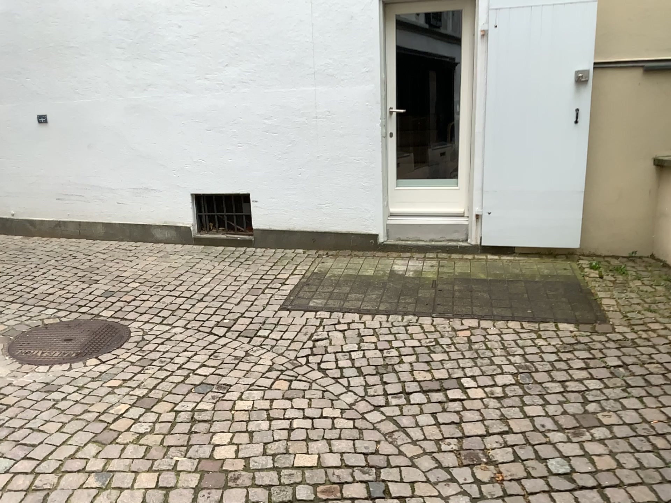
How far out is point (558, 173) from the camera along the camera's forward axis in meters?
4.49

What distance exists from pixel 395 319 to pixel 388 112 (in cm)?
201

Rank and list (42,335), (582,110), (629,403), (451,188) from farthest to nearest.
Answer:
(451,188)
(582,110)
(42,335)
(629,403)

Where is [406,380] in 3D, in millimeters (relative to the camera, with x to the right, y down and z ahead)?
(413, 692, 3012)

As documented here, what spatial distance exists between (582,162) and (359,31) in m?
2.11

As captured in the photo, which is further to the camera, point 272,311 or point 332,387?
point 272,311

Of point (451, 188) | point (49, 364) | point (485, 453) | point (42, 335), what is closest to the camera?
point (485, 453)

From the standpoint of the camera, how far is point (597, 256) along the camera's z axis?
15.5 feet

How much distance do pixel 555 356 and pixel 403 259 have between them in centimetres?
185

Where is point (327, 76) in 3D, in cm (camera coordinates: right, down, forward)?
(-2, -153, 484)

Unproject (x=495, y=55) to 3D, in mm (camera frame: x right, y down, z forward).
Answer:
(1309, -1557, 4410)

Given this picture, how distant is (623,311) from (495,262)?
1.15 meters

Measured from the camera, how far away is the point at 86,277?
187 inches

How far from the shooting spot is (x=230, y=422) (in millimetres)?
2639

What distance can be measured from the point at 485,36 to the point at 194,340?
10.5 feet

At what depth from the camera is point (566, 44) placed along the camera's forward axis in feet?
13.9

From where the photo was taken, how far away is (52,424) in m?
2.61

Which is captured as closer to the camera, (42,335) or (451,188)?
(42,335)

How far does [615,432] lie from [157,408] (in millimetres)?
2139

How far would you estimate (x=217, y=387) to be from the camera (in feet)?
9.73

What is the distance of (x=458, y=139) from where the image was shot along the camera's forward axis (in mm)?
4863

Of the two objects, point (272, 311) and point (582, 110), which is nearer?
point (272, 311)

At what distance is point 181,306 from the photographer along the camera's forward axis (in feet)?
13.6
